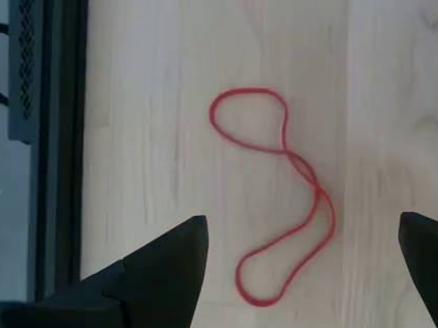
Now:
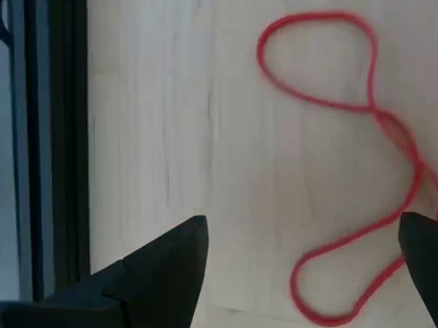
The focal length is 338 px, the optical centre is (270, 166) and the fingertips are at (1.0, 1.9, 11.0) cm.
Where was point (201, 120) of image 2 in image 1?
[170, 159]
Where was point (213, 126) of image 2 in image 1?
[178, 163]
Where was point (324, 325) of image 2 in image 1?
[260, 306]
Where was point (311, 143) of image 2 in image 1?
[246, 175]
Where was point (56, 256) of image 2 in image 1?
[55, 261]
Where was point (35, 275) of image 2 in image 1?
[38, 277]
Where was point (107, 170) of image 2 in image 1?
[97, 196]
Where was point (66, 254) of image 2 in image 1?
[63, 260]
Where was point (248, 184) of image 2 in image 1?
[204, 203]
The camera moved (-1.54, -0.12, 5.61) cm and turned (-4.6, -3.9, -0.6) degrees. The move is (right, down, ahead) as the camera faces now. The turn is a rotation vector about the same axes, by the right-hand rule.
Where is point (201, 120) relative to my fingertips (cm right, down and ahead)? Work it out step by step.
Match in image 1: (170, 159)
Lens distortion: small
Corrected for the turn = (170, 159) rotated by (4.6, 3.9, 0.6) degrees = (194, 131)
Parallax in y = 131 - 120 = 11 px
Pixels from centre = 131 - 166 = -35 px
Depth = (focal length * move down - pixels from centre * move ahead) / parallax = (338 * (-0.12) - (-35) * 5.61) / 11 = (-40.56 - (-196.35)) / 11 = 155.79 / 11 = 14.2 cm
Right of the camera = (x - centre x) * depth / focal length = (201 - 270) * 14.2 / 338 = -2.9 cm
Down from the camera = (y - centre y) * depth / focal length = (120 - 166) * 14.2 / 338 = -1.9 cm
From the fingertips = (right, down, depth) - fingertips = (-2.9, -1.9, 14.2) - (1.0, 1.9, 11.0) = (-3.9, -3.8, 3.2) cm
Would the fingertips close on that exact spot? no
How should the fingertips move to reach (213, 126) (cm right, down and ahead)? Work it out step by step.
Match in image 1: (178, 163)
Lens distortion: small
Corrected for the turn = (178, 163) rotated by (4.6, 3.9, 0.6) degrees = (202, 135)
Parallax in x = 202 - 213 = -11 px
Pixels from centre = 202 - 270 = -68 px
Depth = (focal length * move right - pixels from centre * move ahead) / parallax = (338 * (-1.54) - (-68) * 5.61) / (-11) = (-520.52 - (-381.48)) / (-11) = -139.04 / (-11) = 12.6 cm
Right of the camera = (x - centre x) * depth / focal length = (213 - 270) * 12.6 / 338 = -2.1 cm
Down from the camera = (y - centre y) * depth / focal length = (126 - 166) * 12.6 / 338 = -1.5 cm
From the fingertips = (right, down, depth) - fingertips = (-2.1, -1.5, 12.6) - (1.0, 1.9, 11.0) = (-3.1, -3.4, 1.6) cm
Would the fingertips close on that exact spot? no
